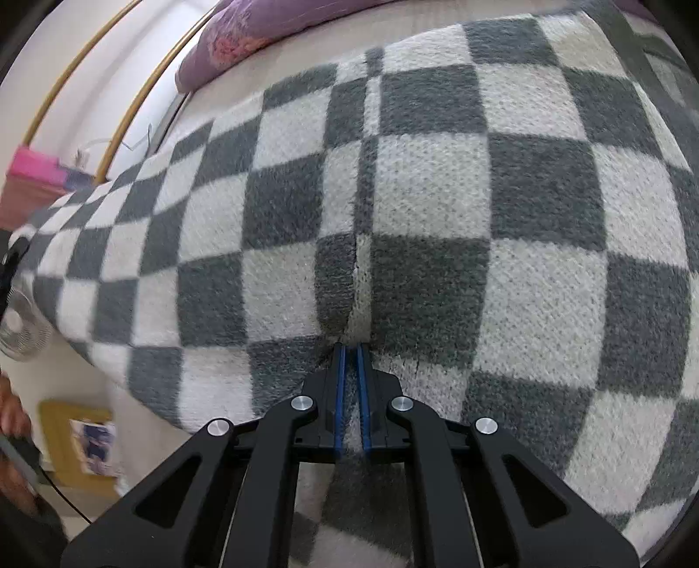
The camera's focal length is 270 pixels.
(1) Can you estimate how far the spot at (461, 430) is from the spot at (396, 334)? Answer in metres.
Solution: 0.05
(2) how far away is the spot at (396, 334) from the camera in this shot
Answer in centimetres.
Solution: 11
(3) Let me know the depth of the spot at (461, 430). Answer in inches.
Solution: 3
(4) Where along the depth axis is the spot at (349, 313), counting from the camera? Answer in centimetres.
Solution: 12
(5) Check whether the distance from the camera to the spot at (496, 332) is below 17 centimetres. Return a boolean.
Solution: True
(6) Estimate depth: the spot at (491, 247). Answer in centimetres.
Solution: 10
